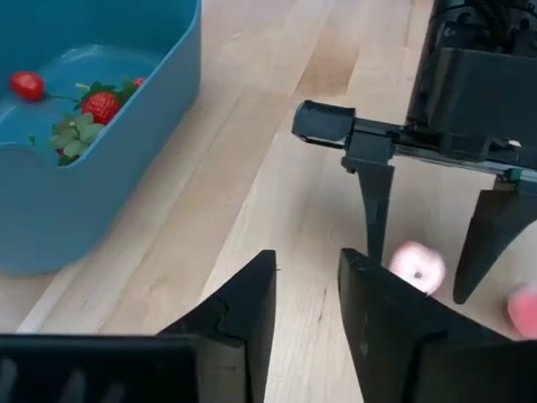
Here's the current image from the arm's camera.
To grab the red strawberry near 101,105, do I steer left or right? Left.
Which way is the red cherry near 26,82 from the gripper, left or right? Left.
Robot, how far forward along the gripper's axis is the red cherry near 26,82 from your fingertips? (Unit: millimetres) 235 mm.
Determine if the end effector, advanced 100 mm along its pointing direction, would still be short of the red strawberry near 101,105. Yes.
